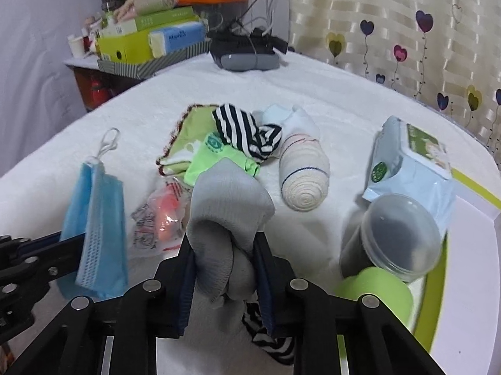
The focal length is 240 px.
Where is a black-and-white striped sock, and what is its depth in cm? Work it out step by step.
Position in the image: (237, 126)
Edges: (214, 120), (277, 148)
Apparent size = √((277 - 214)² + (148 - 120)²) = 69 px
Actual size ≈ 6.8 cm
Distance from the camera = focal length × actual size / apparent size = 240 × 6.8 / 69 = 23.7 cm
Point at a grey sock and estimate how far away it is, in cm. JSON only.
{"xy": [231, 205], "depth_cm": 11.1}
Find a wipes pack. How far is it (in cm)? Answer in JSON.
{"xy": [410, 165], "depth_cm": 16.1}
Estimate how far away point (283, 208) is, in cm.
22.0
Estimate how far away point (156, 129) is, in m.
0.32
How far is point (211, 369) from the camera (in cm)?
12.4
